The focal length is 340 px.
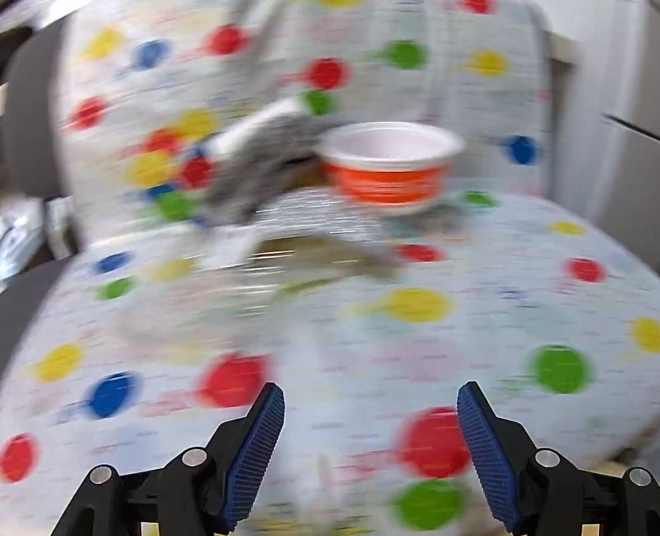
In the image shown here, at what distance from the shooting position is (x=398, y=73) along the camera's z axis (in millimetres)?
368

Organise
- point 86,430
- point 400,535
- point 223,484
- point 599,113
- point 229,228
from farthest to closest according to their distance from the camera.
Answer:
point 599,113 → point 229,228 → point 86,430 → point 400,535 → point 223,484

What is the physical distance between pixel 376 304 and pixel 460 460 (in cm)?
12.6

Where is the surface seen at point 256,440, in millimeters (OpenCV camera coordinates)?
(-21, 47, 85)

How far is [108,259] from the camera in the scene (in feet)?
1.155

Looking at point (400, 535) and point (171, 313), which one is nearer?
point (400, 535)

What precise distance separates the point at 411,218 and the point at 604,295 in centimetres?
21.6

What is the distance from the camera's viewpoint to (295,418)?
17.4 cm

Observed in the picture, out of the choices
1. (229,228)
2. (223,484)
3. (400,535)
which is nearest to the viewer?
(223,484)

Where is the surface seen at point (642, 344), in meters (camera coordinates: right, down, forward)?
(0.262, 0.057, 0.193)

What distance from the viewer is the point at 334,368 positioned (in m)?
0.196

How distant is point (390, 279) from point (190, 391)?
0.173 metres

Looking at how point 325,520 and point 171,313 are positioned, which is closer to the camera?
point 325,520

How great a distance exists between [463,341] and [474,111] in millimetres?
335

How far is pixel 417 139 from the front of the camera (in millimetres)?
383

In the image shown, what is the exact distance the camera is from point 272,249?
0.926ft

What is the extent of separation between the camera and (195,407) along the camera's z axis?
0.174 metres

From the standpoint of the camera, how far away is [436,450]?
15.5cm

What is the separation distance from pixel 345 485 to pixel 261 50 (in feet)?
1.331

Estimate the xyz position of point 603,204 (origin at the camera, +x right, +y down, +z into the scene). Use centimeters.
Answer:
(50.1, -13.7, 48.1)

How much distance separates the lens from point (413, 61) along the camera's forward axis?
364 mm

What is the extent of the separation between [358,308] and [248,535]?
0.165 meters

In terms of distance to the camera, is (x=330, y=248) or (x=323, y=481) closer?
(x=323, y=481)
